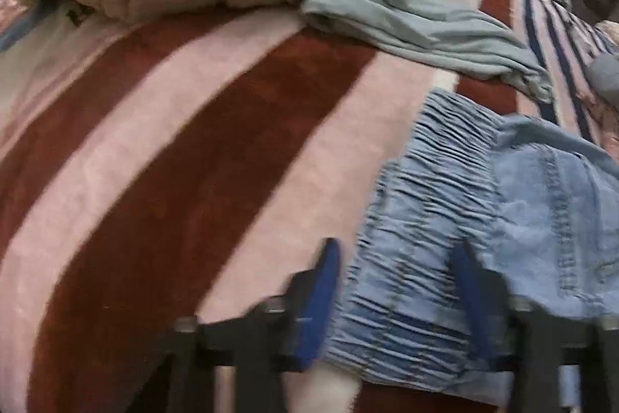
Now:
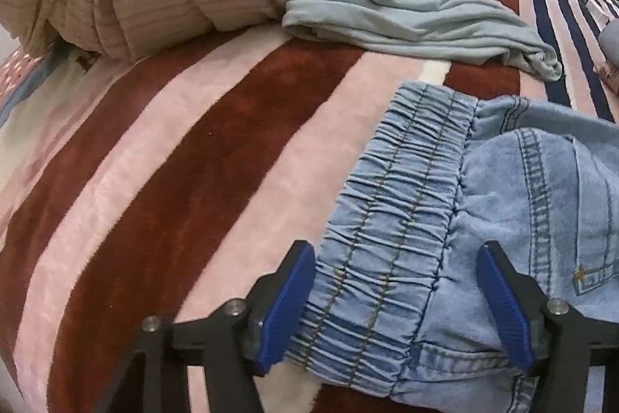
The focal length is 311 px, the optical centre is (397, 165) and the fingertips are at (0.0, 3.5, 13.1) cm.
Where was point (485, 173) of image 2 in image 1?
[514, 182]
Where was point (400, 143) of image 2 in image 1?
[439, 146]
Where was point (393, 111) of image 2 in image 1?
[427, 114]
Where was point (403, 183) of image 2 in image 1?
[449, 185]
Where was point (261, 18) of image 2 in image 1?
[276, 0]
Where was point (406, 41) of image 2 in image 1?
[419, 47]
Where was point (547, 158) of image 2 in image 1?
[564, 171]
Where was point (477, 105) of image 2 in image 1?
[498, 119]
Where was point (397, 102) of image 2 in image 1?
[430, 106]
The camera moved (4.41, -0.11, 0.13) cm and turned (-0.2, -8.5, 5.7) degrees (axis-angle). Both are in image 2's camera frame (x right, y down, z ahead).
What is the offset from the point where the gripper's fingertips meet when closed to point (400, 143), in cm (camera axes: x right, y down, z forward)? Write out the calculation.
Match in image 1: (439, 146)
Lens distortion: small
Corrected for the turn = (439, 146) rotated by (0.2, 8.5, -5.7) degrees = (485, 138)
Shift in x = 485 - 400 = 85 px
Pixels from centre = 485 - 397 = 88 px
Depth = (focal length * move right - pixels from centre * move ahead) / shift = (311 * 4.41 - 88 * 0.13) / 85 = (1371.51 - 11.44) / 85 = 1360.07 / 85 = 16.0 cm
Right of the camera = (x - centre x) * depth / focal length = (400 - 397) * 16.0 / 311 = 0.2 cm
Down from the camera = (y - centre y) * depth / focal length = (143 - 165) * 16.0 / 311 = -1.1 cm
Offset = (right, down, depth) - fingertips = (0.2, -1.1, 16.0) - (0.0, 3.5, 13.1) = (0.2, -4.6, 2.9) cm
Between the fingers? no
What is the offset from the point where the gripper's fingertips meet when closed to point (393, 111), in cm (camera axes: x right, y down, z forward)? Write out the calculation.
Match in image 1: (427, 114)
Lens distortion: small
Corrected for the turn = (427, 114) rotated by (0.2, 8.5, -5.7) degrees = (469, 106)
Shift in x = 469 - 393 = 76 px
Pixels from centre = 469 - 397 = 72 px
Depth = (focal length * move right - pixels from centre * move ahead) / shift = (311 * 4.41 - 72 * 0.13) / 76 = (1371.51 - 9.36) / 76 = 1362.15 / 76 = 17.9 cm
Right of the camera = (x - centre x) * depth / focal length = (393 - 397) * 17.9 / 311 = -0.2 cm
Down from the camera = (y - centre y) * depth / focal length = (111 - 165) * 17.9 / 311 = -3.1 cm
Offset = (right, down, depth) - fingertips = (-0.2, -3.1, 17.9) - (0.0, 3.5, 13.1) = (-0.2, -6.6, 4.8) cm
Between the fingers? no
